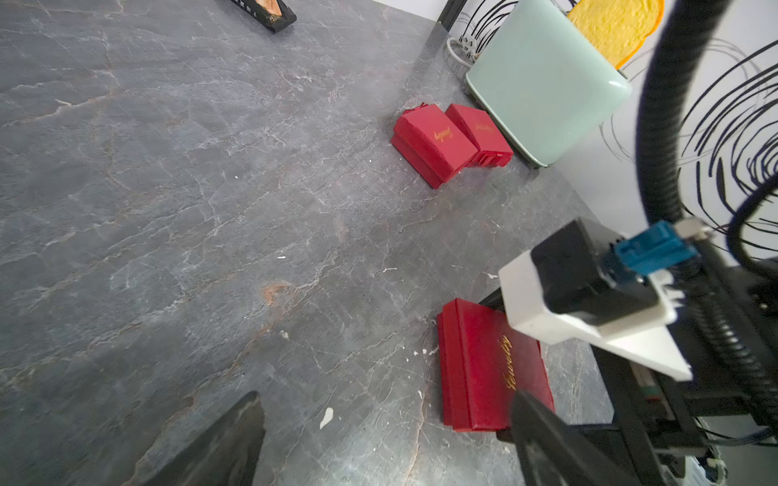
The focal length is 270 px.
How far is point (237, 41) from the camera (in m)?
0.287
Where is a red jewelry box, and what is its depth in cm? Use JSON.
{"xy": [430, 142], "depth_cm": 30.4}
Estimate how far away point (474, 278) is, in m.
0.292
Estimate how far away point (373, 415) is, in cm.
18.0
